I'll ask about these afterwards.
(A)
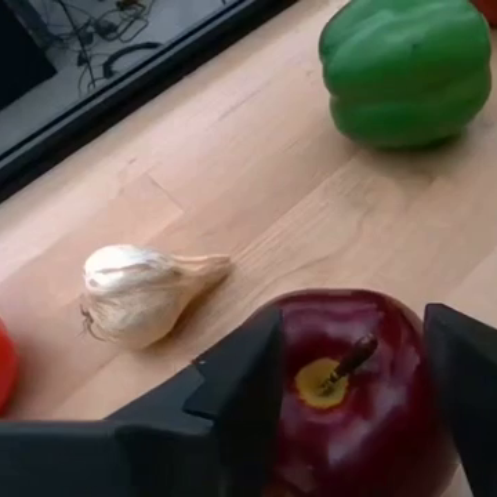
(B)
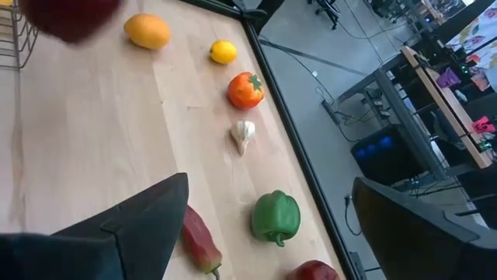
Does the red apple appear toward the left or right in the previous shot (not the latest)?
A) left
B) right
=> B
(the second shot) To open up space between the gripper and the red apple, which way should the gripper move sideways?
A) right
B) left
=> A
